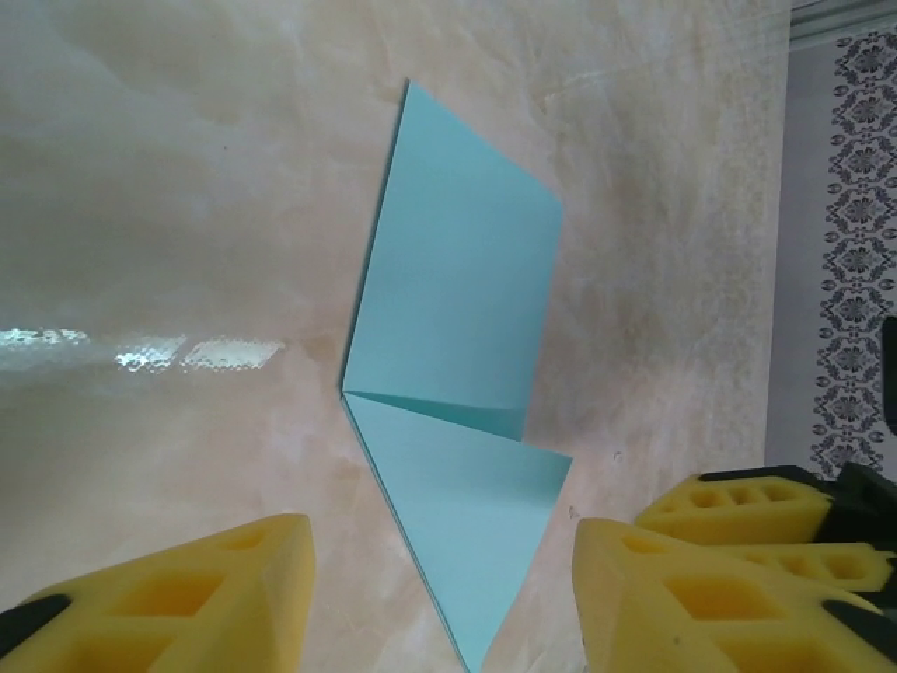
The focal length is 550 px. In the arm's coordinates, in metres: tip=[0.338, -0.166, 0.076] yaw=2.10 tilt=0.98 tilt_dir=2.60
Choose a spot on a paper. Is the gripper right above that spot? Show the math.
Paper: at (443, 349)
Where the gripper would land: (245, 477)
Error right in the image ≈ 0.071 m
Error up in the image ≈ 0.027 m
Image right, in the arm's axes = (cos(yaw), sin(yaw)) = (cos(2.10), sin(2.10)) = (-0.505, 0.863)
Image up, in the arm's axes = (-sin(yaw), cos(yaw)) = (-0.863, -0.505)
Move = error right × image right + error up × image up = 0.071 × (-0.505, 0.863) + 0.027 × (-0.863, -0.505) = (-0.059, 0.048) m
Goal = tip + move = (0.338, -0.166) + (-0.059, 0.048) = (0.279, -0.118) m
Distance to move = √((-0.059)² + 0.048²) = 0.076 m
Lined up (within 0.02 m)? 0.076 ≥ 0.02, so no
